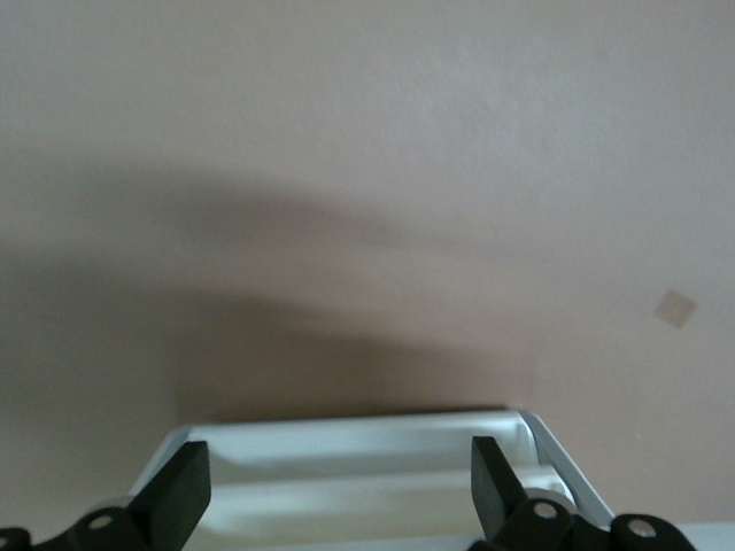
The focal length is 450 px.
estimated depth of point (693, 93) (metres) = 0.299
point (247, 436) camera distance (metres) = 0.325
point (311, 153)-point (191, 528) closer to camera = point (191, 528)
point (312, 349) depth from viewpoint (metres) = 0.333
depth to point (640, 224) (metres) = 0.322
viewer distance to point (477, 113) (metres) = 0.295
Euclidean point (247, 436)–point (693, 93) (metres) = 0.393
